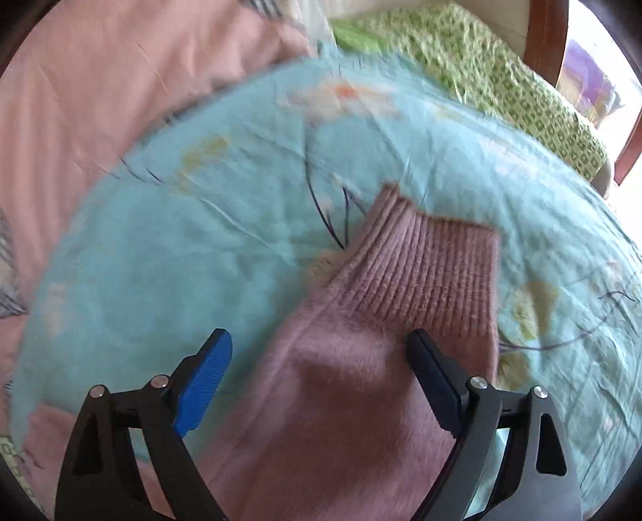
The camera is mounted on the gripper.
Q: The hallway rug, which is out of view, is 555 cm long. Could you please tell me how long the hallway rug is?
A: The hallway rug is 555 cm long.
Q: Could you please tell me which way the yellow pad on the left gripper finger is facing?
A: The pad is blue, not yellow.
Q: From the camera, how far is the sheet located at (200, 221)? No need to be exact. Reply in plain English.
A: Its depth is about 160 millimetres.
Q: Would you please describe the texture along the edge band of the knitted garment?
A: The band has a ribbed knit texture with parallel raised lines.
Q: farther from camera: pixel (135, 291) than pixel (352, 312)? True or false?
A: true
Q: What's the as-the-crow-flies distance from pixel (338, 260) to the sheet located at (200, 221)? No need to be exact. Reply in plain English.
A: Just about 102 millimetres.
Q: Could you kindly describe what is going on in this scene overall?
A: A two-fingered gripper is positioned over a knitted garment lying on rumpled, printed fabric. More bunched-up cloth surrounds it, including plain pink fabric to the left and a green patterned piece at the top right.
